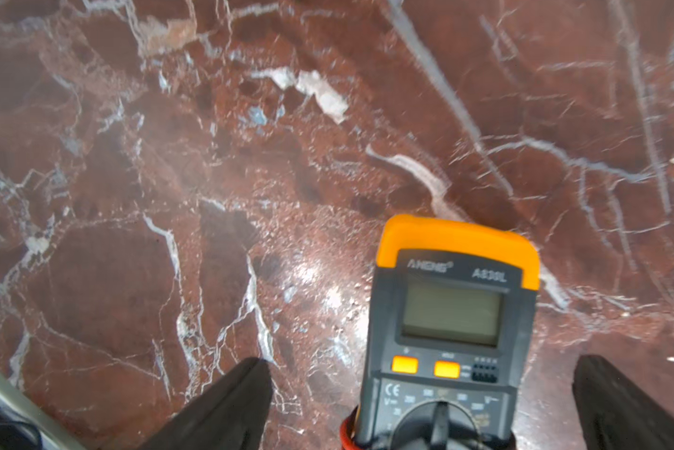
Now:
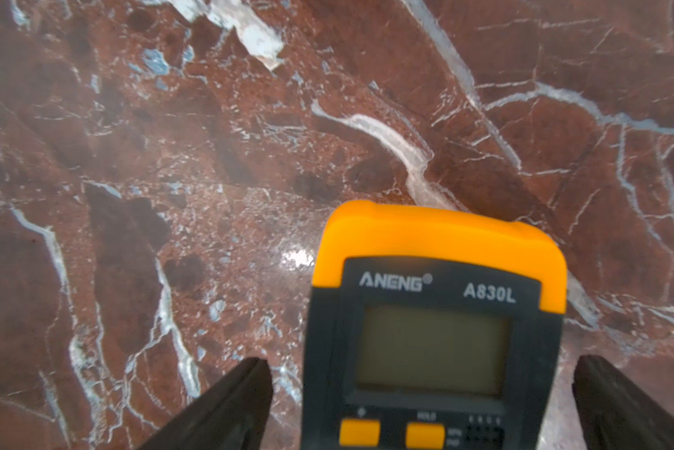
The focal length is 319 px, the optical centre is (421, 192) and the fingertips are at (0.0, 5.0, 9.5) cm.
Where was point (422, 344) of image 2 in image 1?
[445, 308]
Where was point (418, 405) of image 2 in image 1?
[442, 348]
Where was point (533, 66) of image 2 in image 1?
[520, 125]
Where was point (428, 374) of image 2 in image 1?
[449, 329]
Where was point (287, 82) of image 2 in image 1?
[349, 132]
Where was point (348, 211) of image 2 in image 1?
[398, 220]
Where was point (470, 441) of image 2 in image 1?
[476, 375]
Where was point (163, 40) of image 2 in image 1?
[263, 101]
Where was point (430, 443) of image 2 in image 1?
[450, 374]
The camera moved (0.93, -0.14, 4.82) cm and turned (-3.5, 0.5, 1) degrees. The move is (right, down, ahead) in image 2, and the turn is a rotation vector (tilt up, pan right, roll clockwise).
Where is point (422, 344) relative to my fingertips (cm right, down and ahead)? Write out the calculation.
Same point in image 1: (445, 308)
Lens distortion: small
Without the rotation = (445, 308) rotated by (3.5, -0.5, -1) degrees = (444, 286)
Disparity in y = 286 - 344 = -58 px
Pixels from centre = 286 - 192 = 94 px
Depth = (focal length · move down - pixels from centre · move ahead) / disparity = (319 · (-0.14) - 94 · 4.82) / (-58) = (-44.66 - 453.08) / (-58) = -497.74 / (-58) = 8.6 cm
Right of the camera ≈ 0.0 cm
Down from the camera ≈ 3.8 cm
Offset = (right, down, depth) - fingertips = (0.0, 3.8, 8.6) - (0.0, 5.0, 9.5) = (0.0, -1.2, -0.9) cm
Between the fingers? maybe
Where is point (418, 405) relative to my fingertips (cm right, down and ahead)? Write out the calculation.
Same point in image 1: (442, 348)
Lens distortion: small
Without the rotation = (442, 348) rotated by (3.5, -0.5, -1) degrees = (441, 324)
Disparity in y = 324 - 405 = -81 px
Pixels from centre = 324 - 192 = 132 px
Depth = (focal length · move down - pixels from centre · move ahead) / disparity = (319 · (-0.14) - 132 · 4.82) / (-81) = (-44.66 - 636.24) / (-81) = -680.9 / (-81) = 8.4 cm
Right of the camera ≈ -0.1 cm
Down from the camera ≈ 5.3 cm
Offset = (right, down, depth) - fingertips = (-0.1, 5.3, 8.4) - (0.0, 5.0, 9.5) = (-0.1, 0.3, -1.1) cm
Between the fingers? yes
